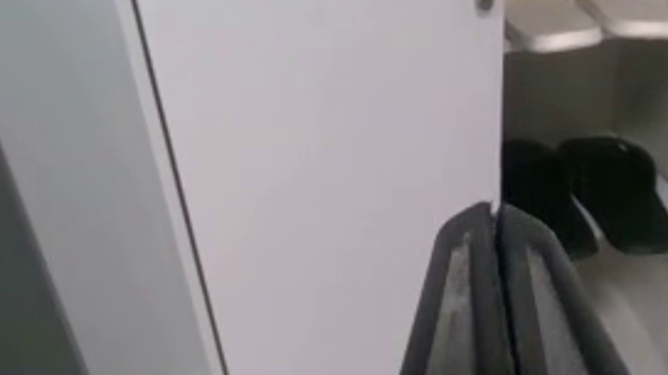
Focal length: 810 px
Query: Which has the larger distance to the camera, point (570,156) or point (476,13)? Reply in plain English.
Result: It would be point (570,156).
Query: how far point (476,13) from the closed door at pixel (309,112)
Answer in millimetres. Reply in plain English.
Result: They're about 124 millimetres apart.
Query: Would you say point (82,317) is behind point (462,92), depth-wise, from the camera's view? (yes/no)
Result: Yes
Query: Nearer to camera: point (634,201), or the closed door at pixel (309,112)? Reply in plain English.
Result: Should be the closed door at pixel (309,112).
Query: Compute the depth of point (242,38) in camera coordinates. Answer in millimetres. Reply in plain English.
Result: About 507 millimetres from the camera.
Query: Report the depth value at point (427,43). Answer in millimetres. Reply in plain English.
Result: Approximately 528 millimetres.
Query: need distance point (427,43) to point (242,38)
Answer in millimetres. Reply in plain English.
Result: Approximately 115 millimetres.
